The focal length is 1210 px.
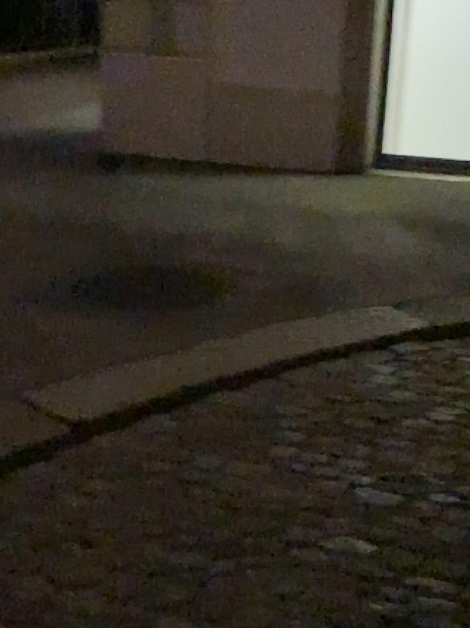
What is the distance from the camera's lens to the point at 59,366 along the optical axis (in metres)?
3.91

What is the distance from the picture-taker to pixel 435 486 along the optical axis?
3.12m

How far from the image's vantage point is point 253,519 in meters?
2.95

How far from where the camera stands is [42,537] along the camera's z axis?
2.88 m

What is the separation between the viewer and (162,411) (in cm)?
364

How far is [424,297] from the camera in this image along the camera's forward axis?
4775 millimetres

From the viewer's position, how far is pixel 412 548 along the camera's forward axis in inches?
110

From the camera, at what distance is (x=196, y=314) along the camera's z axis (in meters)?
4.46
